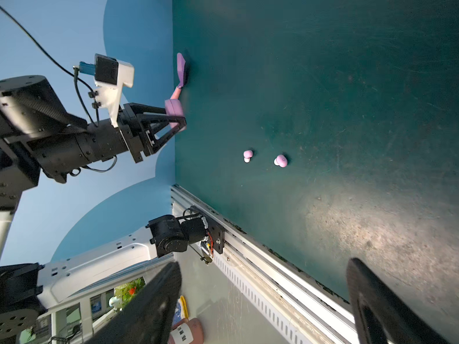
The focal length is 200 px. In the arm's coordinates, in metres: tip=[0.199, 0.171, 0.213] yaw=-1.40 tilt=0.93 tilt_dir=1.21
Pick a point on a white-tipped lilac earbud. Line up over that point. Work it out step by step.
White-tipped lilac earbud: at (281, 162)
Spot straight below the gripper: (385, 197)
Gap right in the picture: about -0.151 m
Gap up in the picture: about 0.033 m
Picture right, in the arm's axes = (cos(yaw), sin(yaw)) = (cos(-1.40), sin(-1.40)) = (0.170, -0.985)
Picture up, in the arm's axes = (-sin(yaw), cos(yaw)) = (0.985, 0.170)
Move = gap right * picture right + gap up * picture up = -0.151 * (0.170, -0.985) + 0.033 * (0.985, 0.170) = (0.007, 0.154) m
New position = tip + move = (0.199, 0.171) + (0.007, 0.154) = (0.206, 0.325) m
Distance to move = sqrt(0.007^2 + 0.154^2) = 0.154 m
Lined up already (within 0.02 m)? 0.154 >= 0.02, so no
